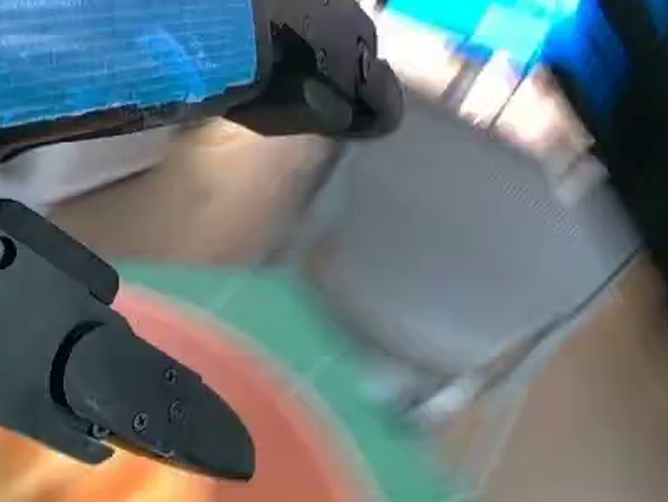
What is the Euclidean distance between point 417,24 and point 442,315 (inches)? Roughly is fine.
21
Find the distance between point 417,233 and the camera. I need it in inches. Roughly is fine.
45
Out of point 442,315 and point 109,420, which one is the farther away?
point 442,315
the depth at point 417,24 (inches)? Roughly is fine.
47
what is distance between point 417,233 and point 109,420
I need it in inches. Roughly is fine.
42
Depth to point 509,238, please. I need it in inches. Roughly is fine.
45
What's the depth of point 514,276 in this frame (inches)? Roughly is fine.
47
